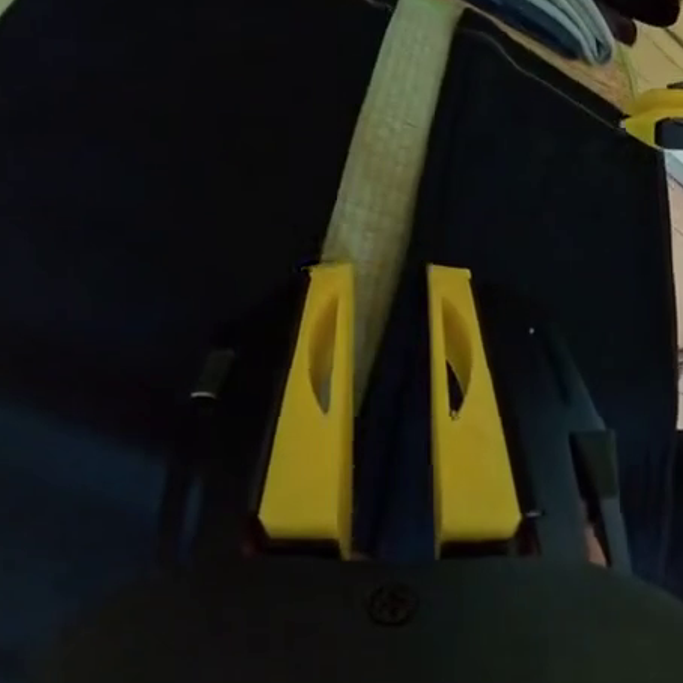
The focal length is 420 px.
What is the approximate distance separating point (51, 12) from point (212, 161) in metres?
0.156

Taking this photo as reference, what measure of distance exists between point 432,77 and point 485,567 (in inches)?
11.30

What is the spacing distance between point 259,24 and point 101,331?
0.199 metres

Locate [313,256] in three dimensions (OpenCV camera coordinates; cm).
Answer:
(-1.4, -4.1, 20.5)

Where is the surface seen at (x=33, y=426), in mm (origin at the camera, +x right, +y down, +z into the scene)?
(-136, 41, 160)

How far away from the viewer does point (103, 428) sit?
0.170 metres

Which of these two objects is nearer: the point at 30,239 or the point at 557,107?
the point at 30,239

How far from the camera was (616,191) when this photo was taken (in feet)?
0.883

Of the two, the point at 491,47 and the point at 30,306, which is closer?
the point at 30,306

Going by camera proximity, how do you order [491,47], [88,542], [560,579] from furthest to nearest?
[491,47], [88,542], [560,579]

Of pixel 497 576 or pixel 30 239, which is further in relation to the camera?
pixel 30 239

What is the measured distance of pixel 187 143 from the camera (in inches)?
7.63

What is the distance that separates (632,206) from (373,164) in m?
0.217

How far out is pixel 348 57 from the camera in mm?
227

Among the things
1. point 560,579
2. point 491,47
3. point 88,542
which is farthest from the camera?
point 491,47

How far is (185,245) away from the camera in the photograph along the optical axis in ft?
0.621

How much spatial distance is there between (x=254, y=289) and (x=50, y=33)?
202 mm

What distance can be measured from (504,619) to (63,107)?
263mm

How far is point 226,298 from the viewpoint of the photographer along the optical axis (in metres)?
0.192

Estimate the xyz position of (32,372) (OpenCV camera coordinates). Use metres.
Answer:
(-0.138, 0.017, 0.163)

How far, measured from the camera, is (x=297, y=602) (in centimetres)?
5.3

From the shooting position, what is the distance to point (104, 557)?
0.161 metres

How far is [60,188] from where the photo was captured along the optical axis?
0.173 m
